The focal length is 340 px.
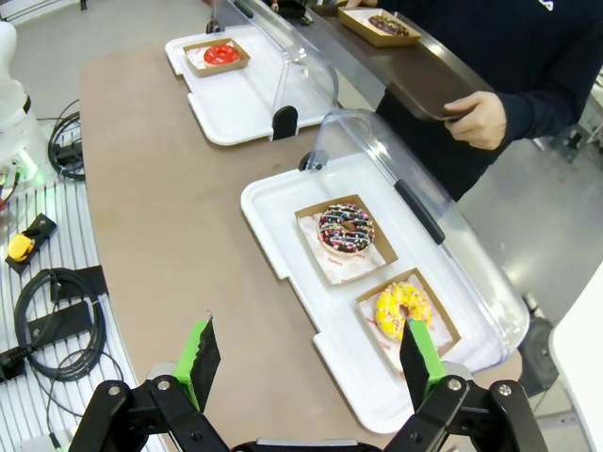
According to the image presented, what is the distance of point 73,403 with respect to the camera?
473mm

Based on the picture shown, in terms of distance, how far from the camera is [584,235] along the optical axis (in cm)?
214.6

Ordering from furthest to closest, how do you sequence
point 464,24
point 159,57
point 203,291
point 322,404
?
point 159,57 → point 464,24 → point 203,291 → point 322,404

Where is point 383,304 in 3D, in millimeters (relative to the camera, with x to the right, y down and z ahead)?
(124, 108, 497)

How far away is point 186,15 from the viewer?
2458mm

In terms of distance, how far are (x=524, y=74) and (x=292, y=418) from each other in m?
0.73

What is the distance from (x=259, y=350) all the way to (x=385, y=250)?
10.28 inches

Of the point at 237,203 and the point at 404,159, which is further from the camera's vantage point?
the point at 237,203

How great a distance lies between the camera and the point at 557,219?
2.15 m

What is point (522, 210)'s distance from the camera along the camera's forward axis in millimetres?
2102

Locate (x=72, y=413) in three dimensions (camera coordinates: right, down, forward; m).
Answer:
(-0.421, 0.331, 0.459)

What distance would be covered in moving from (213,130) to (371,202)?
337 millimetres

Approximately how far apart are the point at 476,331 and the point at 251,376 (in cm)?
38.2

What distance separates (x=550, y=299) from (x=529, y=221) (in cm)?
59.8

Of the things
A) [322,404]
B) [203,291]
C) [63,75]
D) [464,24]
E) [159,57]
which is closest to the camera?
[322,404]

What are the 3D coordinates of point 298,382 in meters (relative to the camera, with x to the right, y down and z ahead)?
(-0.005, 0.212, 0.451)

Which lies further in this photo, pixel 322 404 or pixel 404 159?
pixel 404 159

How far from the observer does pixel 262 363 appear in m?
0.46

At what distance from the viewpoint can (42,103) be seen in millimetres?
1670

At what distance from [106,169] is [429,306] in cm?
63.0

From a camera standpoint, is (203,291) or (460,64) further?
(460,64)

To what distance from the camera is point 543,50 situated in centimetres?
45.8

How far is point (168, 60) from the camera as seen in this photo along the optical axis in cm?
78.0
